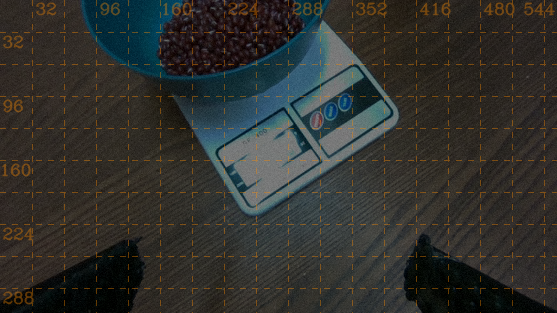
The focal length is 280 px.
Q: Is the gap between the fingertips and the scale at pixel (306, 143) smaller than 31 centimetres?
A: yes
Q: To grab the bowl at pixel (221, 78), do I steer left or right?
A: left
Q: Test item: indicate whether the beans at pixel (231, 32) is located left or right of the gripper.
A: left
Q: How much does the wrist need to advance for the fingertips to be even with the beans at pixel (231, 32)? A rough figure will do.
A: about 17 centimetres
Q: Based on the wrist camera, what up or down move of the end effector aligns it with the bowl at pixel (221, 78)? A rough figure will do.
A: up 4 centimetres
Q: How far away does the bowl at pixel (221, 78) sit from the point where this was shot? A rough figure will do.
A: about 16 centimetres
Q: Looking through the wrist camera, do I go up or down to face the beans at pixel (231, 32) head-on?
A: up
